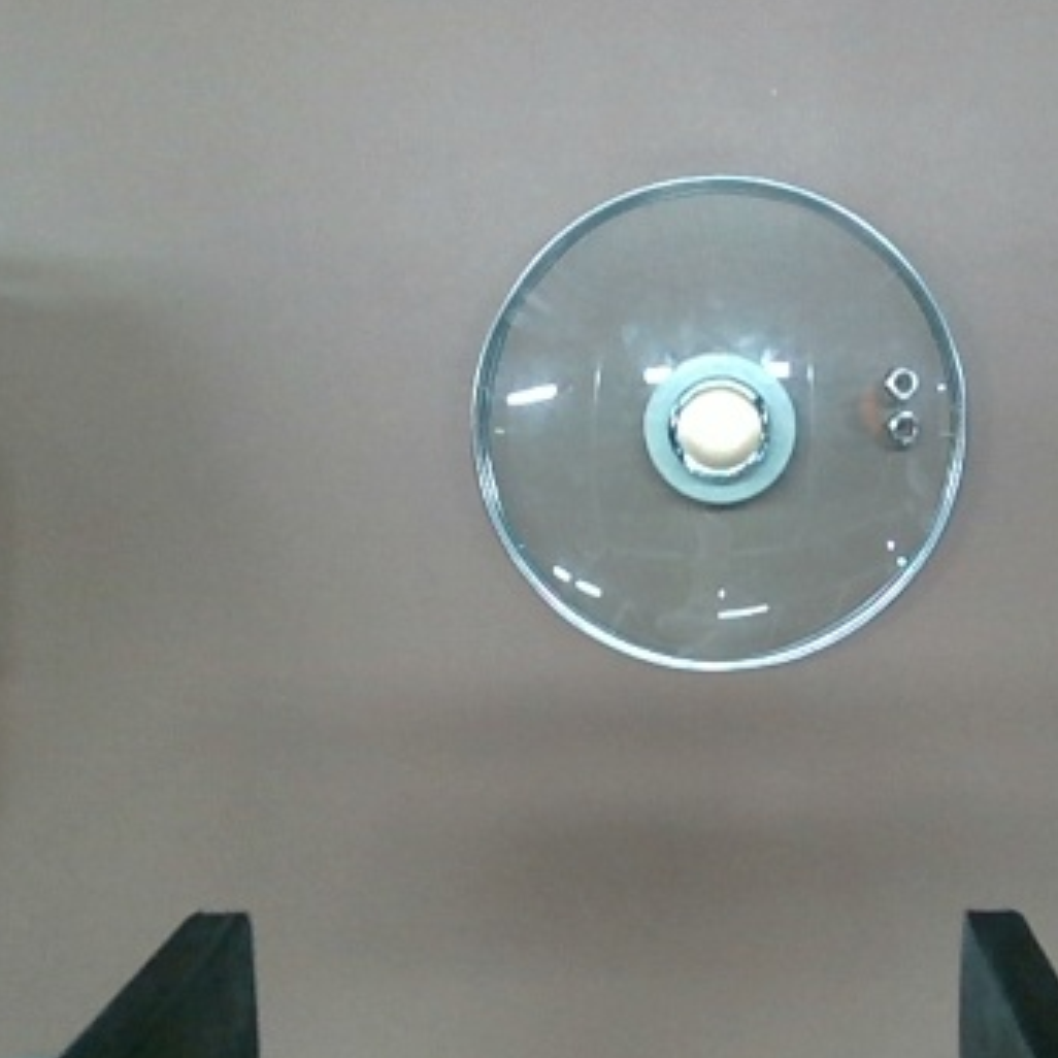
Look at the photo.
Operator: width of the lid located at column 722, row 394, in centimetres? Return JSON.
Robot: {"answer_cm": 23.9}
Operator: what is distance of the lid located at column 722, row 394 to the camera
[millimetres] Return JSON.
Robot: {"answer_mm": 544}
